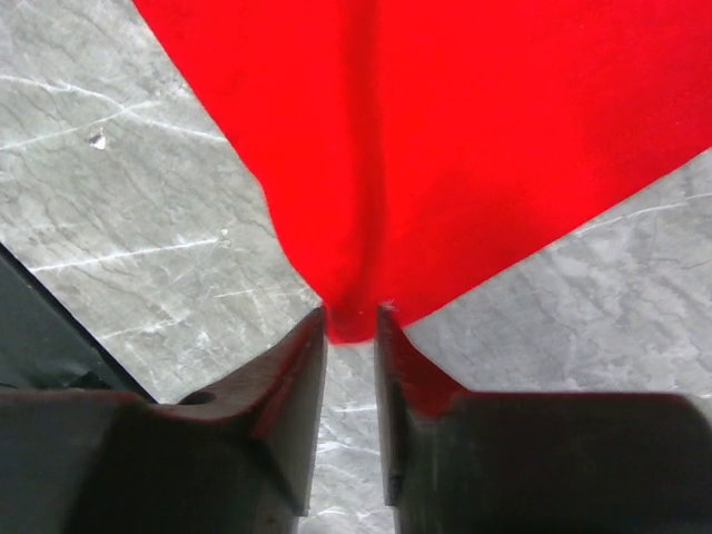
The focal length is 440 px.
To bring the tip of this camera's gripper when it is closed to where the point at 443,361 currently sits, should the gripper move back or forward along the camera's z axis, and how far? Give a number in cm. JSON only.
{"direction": "forward", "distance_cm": 3.4}

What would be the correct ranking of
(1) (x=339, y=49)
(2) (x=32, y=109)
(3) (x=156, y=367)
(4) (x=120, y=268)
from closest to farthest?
(1) (x=339, y=49)
(2) (x=32, y=109)
(4) (x=120, y=268)
(3) (x=156, y=367)

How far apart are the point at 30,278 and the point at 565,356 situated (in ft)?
0.77

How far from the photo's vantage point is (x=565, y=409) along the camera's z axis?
3.3cm

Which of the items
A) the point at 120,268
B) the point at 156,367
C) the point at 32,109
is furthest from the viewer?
the point at 156,367

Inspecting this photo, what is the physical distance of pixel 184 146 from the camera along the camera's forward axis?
16.0cm

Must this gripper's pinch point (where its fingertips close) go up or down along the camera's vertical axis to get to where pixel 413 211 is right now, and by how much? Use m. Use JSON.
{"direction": "up", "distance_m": 0.037}

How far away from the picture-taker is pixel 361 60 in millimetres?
140

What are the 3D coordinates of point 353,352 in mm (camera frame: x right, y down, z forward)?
(-5, 37, 187)

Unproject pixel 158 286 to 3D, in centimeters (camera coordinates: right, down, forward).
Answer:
(-8.8, 0.9, 18.6)

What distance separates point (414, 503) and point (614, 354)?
0.460 feet

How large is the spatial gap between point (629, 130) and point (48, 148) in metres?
0.21

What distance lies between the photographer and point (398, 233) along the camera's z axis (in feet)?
0.52

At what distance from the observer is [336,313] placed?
0.17m

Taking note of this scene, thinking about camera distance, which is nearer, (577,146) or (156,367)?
(577,146)

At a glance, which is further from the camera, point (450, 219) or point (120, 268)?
point (120, 268)

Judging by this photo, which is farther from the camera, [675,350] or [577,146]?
[675,350]

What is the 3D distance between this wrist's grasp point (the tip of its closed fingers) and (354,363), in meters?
0.05

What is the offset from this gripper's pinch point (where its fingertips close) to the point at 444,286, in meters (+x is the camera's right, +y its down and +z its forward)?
(0.036, -0.010, 0.018)

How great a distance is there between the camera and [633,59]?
130 mm

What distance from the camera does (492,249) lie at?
16.0 centimetres

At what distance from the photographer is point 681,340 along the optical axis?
16.5 centimetres

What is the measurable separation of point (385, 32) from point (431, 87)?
22 mm

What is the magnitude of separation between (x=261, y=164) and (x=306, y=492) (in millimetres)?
107

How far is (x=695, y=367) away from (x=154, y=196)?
0.727 feet

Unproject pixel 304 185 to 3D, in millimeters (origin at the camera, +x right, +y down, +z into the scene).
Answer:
(-22, -28, 157)

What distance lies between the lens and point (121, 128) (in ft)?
0.52
